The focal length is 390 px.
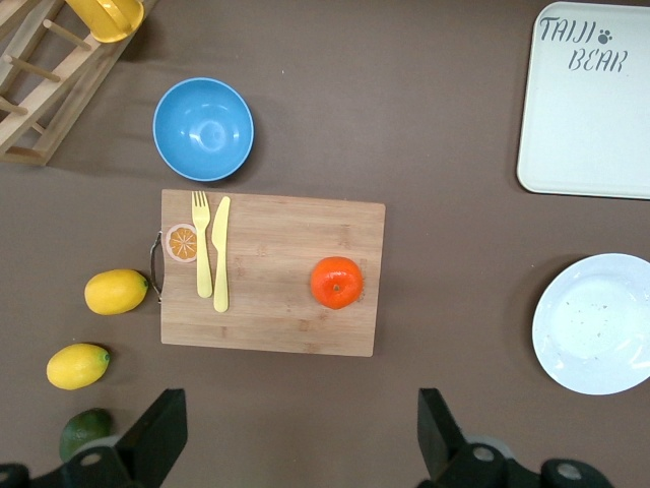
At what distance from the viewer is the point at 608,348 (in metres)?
0.625

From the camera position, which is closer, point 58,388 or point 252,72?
point 252,72

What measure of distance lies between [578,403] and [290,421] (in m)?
0.471

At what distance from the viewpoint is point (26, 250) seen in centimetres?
59.0

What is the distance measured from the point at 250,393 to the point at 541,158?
576 mm

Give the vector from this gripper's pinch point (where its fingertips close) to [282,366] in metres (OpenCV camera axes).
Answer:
(-0.061, 0.124, 0.457)

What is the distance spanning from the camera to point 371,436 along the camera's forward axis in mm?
640

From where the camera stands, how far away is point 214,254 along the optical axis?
582 mm

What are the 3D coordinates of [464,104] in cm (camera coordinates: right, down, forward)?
(19.9, -21.0, 57.1)

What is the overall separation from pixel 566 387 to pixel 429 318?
10.18 inches

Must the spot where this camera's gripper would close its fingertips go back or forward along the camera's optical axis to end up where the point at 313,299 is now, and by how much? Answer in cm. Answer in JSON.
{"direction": "forward", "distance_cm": 43.3}

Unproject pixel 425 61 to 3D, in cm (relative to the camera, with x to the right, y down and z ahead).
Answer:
(13.9, -26.8, 56.1)

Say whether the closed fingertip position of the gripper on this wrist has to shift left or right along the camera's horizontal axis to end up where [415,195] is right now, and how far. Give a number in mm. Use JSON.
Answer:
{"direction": "right", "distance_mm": 141}

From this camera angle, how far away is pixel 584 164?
58.3cm

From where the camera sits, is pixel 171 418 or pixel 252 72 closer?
pixel 171 418

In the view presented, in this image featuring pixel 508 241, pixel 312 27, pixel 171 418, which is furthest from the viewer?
pixel 508 241

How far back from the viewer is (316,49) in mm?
557

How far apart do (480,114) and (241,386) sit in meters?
0.554

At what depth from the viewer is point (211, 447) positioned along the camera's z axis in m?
0.639

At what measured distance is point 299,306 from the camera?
598 millimetres

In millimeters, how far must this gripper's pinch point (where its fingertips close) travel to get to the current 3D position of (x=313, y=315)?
438

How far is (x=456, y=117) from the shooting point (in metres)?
0.573

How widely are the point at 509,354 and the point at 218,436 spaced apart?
1.598 feet

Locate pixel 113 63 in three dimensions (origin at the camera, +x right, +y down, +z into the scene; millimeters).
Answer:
(-304, -261, 552)

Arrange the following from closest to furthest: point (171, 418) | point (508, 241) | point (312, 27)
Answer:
1. point (171, 418)
2. point (312, 27)
3. point (508, 241)

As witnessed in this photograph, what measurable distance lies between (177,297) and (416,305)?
0.366 m

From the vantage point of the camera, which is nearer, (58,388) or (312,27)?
(312,27)
